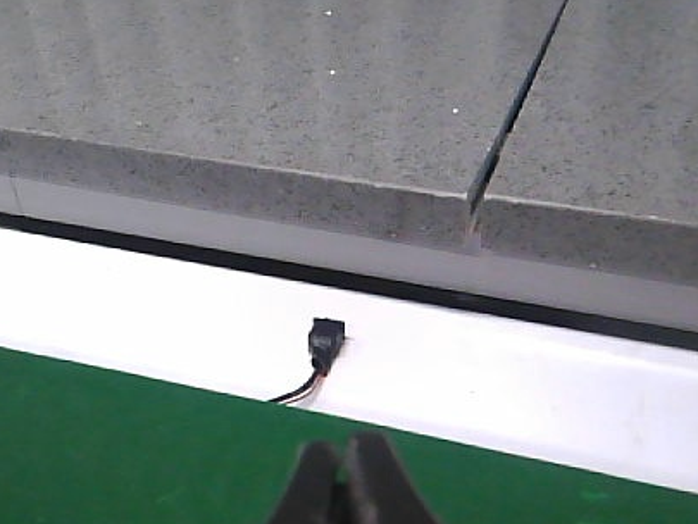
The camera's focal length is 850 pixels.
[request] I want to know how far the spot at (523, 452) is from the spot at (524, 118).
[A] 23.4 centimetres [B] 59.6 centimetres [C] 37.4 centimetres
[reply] A
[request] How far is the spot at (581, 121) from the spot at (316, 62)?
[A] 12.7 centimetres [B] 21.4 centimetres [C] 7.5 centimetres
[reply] B
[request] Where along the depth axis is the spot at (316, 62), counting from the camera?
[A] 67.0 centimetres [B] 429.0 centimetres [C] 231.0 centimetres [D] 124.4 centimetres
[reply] A
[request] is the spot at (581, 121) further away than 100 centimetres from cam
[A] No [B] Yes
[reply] A
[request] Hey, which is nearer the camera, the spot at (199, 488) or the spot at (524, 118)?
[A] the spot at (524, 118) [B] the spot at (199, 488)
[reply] B
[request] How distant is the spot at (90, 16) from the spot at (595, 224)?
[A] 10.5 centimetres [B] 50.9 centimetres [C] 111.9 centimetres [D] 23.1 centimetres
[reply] B
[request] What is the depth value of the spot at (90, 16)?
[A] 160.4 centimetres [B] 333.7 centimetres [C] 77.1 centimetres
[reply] C
